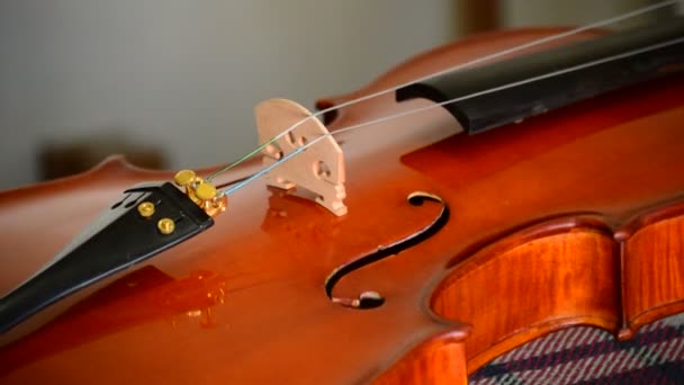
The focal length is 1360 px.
Operator: What's the overall length of the violin bridge (cm)? No need to be exact.
Robot: 4 cm
